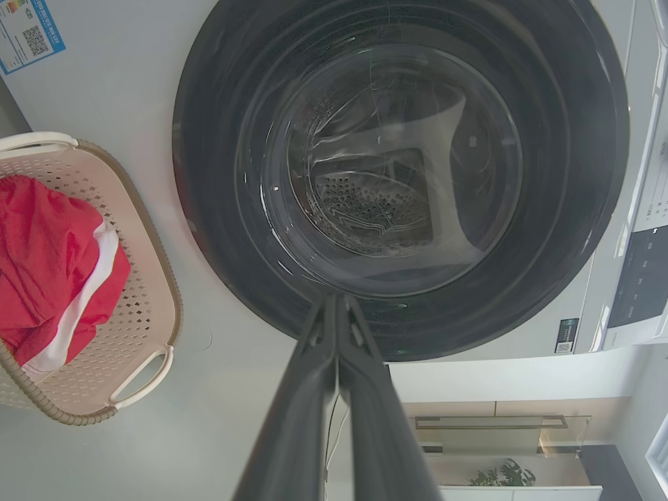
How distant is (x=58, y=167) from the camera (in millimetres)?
325

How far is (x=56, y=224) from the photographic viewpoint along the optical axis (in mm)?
301

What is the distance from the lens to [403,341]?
38.9 cm

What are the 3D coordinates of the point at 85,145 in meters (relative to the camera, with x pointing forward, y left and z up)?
(0.306, 0.230, 0.097)

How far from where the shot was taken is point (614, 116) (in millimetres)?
276

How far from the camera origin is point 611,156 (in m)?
0.294

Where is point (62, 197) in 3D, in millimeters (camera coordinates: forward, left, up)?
(321, 264, 51)

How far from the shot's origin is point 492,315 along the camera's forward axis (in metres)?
0.371

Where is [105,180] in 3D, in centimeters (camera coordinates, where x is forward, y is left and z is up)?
(33.9, 23.2, 7.0)

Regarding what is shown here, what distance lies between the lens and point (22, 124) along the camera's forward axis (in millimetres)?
336

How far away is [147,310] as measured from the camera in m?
0.417

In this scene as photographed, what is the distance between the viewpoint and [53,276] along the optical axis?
299 mm
